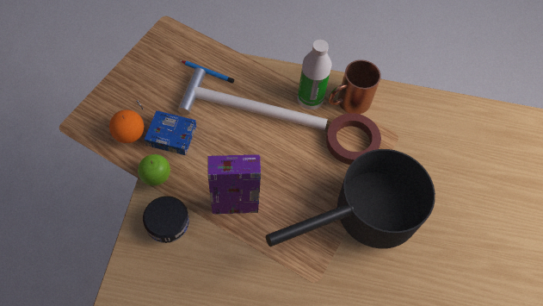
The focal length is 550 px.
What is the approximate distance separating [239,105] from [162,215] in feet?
0.972

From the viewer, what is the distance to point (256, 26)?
2295 millimetres

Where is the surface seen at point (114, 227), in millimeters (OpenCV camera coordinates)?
(-532, 253, 1847)

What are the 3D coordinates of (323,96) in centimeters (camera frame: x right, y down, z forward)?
(11.4, -12.3, 118.1)

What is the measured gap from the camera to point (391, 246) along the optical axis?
3.435ft

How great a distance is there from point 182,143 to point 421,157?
50.1cm

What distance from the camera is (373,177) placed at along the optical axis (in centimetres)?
112.5

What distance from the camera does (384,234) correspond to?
0.988 m

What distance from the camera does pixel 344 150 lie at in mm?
1129

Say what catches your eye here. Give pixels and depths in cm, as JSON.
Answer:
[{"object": "hammer", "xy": [243, 103], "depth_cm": 117.2}, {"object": "can", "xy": [166, 219], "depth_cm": 102.9}, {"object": "box", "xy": [234, 183], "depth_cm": 95.4}]

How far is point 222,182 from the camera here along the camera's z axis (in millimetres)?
948

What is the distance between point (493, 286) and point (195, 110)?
69.2 centimetres

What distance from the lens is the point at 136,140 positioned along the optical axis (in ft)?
3.753

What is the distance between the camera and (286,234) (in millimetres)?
937

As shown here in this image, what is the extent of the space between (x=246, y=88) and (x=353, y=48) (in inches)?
45.34
